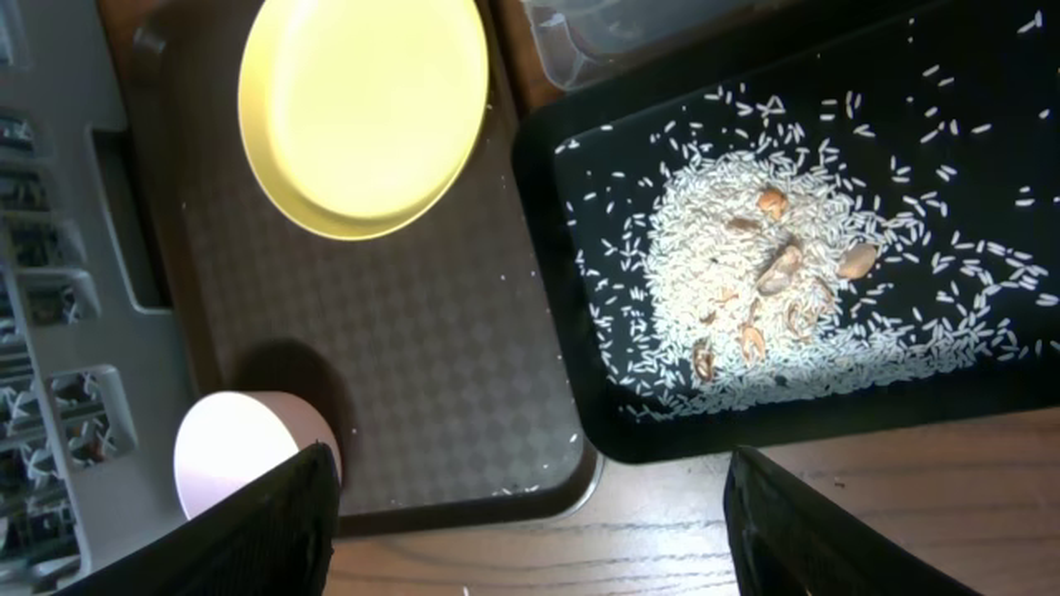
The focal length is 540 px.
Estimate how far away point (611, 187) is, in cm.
29.9
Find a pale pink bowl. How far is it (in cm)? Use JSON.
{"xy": [244, 429], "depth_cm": 38.9}
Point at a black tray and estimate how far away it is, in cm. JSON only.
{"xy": [825, 32], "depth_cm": 25.4}
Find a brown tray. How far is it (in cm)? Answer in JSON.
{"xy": [391, 325], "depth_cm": 35.4}
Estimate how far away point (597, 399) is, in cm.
30.5
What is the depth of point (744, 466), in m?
0.086
